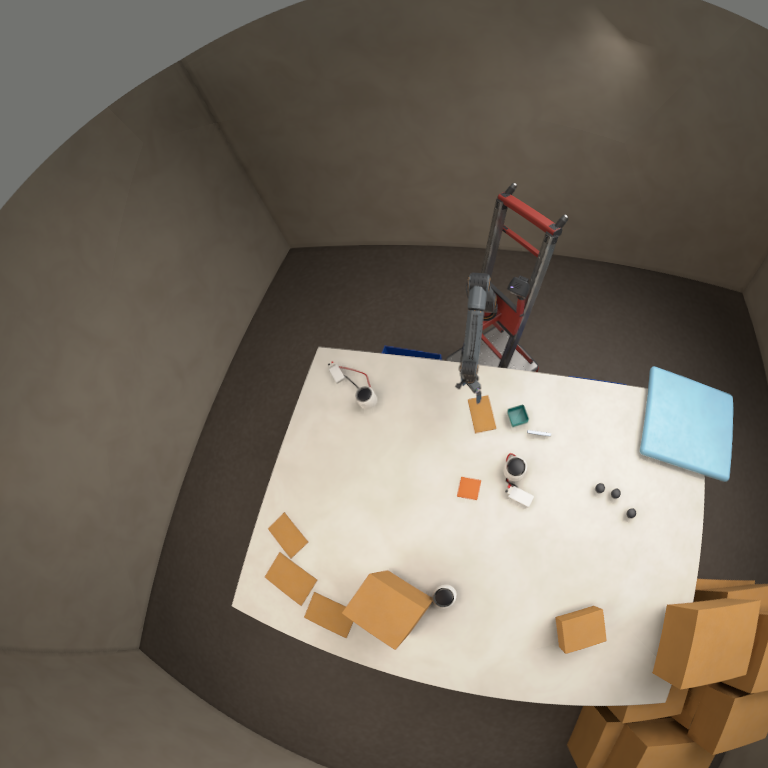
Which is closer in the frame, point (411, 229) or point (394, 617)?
point (394, 617)

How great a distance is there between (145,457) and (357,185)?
11.082 feet

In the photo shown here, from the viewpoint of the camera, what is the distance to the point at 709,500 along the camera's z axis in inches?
75.75

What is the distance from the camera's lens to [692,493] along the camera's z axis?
1451 mm

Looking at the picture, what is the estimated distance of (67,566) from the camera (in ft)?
6.04

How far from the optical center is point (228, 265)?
11.321ft

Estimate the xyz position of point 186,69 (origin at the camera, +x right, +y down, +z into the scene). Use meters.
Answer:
(-1.905, -3.033, 2.091)

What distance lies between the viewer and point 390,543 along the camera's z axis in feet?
5.96

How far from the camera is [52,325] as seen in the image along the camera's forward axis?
1.75 m

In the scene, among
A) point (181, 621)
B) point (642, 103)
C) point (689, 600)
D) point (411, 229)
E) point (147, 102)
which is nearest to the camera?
point (689, 600)

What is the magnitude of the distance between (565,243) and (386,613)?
11.787 ft

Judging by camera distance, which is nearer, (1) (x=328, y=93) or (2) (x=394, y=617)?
(2) (x=394, y=617)

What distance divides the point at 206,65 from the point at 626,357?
473.4 centimetres

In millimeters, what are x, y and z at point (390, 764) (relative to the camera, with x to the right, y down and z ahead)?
(50, 2934, 1614)

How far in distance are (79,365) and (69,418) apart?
417 millimetres

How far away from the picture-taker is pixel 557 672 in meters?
1.26

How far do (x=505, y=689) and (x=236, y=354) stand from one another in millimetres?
3888

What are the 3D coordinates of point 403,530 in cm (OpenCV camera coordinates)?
(10.6, 80.0, 183.3)

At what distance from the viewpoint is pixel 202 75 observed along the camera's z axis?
2174mm

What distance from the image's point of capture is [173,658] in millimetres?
2324

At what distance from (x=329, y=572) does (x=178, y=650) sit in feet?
7.65

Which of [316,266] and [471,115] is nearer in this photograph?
[471,115]

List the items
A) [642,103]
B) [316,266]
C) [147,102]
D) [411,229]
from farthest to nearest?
1. [316,266]
2. [411,229]
3. [147,102]
4. [642,103]
